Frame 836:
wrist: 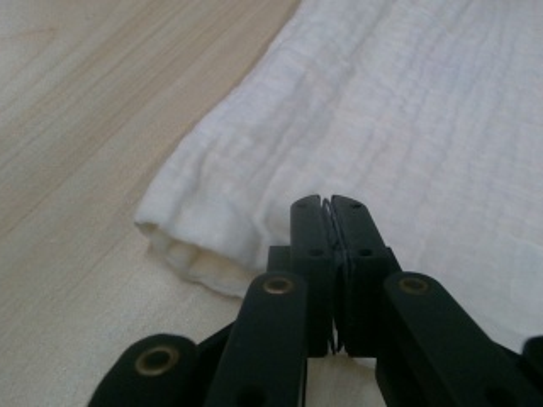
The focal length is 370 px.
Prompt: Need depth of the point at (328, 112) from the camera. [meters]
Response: Around 0.139 meters.

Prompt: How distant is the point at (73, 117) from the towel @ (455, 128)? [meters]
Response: 0.142 meters or so.

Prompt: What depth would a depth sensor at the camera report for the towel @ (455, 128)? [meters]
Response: The camera is 0.145 meters from the towel @ (455, 128).

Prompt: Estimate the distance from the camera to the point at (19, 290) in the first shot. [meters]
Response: Roughly 0.101 meters.

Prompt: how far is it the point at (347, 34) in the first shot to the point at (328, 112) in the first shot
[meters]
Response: About 0.043 meters, straight-line.

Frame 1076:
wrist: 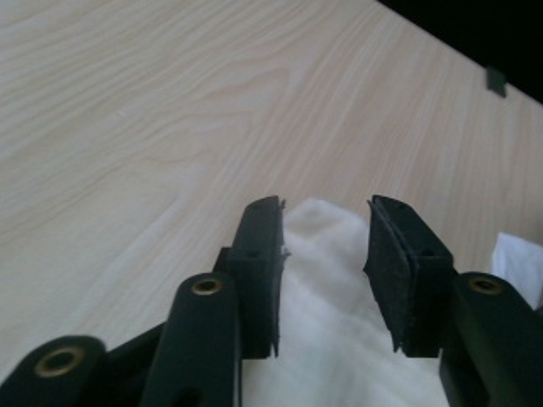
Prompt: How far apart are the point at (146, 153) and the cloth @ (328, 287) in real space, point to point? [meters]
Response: Roughly 0.102 meters.

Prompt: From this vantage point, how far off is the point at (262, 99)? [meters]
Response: The depth is 0.220 meters.

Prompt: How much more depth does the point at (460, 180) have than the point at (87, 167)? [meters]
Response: 0.081 meters, approximately.

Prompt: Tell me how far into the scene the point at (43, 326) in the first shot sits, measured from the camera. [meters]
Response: Close to 0.099 meters.

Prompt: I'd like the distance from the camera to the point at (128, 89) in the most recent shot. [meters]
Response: That's 0.190 meters.

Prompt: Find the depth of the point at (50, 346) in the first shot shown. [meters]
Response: The depth is 0.097 meters.

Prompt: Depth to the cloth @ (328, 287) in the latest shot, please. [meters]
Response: It's 0.162 meters away.

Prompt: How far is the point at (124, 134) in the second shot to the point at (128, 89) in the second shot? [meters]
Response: About 0.032 meters apart.

